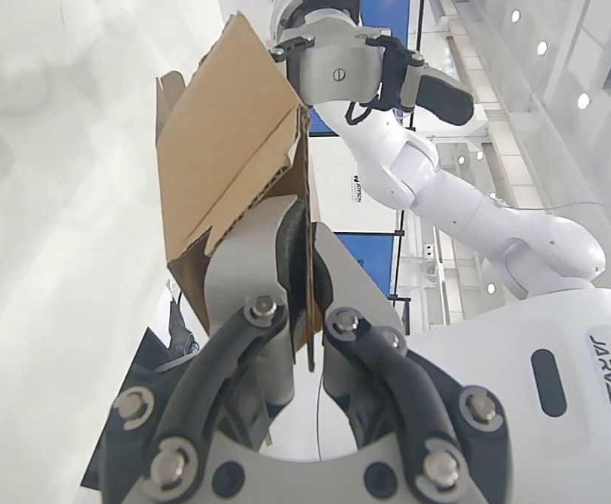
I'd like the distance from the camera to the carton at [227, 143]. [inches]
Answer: 4.4
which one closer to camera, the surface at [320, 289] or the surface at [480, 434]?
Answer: surface at [480, 434]
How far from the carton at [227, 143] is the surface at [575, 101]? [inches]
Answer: 231.5
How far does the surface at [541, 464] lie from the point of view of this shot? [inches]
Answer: 13.1
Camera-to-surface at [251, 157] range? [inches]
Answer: 4.1
